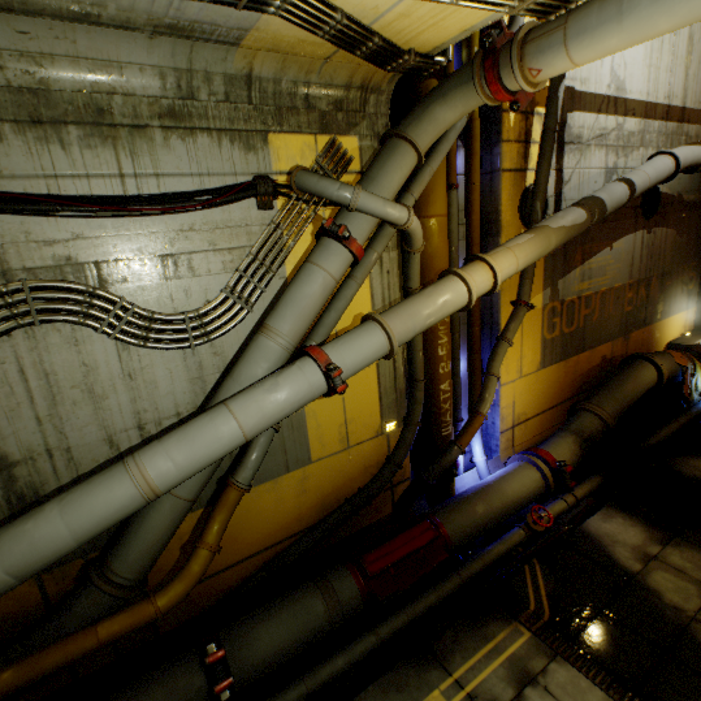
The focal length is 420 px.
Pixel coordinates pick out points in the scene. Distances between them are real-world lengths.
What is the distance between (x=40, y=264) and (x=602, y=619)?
7.88 metres

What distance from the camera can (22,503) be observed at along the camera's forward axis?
436 cm

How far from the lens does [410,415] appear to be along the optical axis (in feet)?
22.6

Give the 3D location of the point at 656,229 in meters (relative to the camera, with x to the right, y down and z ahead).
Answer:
(7.89, -3.12, 10.72)

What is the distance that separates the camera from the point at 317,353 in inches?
183

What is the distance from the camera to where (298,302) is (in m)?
4.87

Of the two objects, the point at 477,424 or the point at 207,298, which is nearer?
the point at 207,298

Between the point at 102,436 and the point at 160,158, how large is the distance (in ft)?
10.2

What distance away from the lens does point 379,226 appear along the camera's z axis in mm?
5800

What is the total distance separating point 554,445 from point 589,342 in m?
3.26

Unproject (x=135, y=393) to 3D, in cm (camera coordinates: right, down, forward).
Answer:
(-244, 49, 475)

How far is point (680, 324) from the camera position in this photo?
12.7 m

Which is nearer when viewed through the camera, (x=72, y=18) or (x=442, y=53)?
(x=72, y=18)

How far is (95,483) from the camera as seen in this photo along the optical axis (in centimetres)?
372

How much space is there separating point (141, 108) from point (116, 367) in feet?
8.92

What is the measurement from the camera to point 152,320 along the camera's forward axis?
471cm

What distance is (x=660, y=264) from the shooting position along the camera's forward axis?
441 inches

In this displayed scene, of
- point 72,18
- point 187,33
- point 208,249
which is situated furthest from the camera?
point 208,249

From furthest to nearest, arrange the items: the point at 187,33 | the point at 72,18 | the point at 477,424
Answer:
the point at 477,424 → the point at 187,33 → the point at 72,18

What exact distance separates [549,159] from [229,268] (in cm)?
584

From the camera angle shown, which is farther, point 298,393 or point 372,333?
point 372,333

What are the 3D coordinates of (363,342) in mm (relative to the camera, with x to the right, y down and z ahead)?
(155, -90, 4887)

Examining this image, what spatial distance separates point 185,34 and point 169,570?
6025 mm
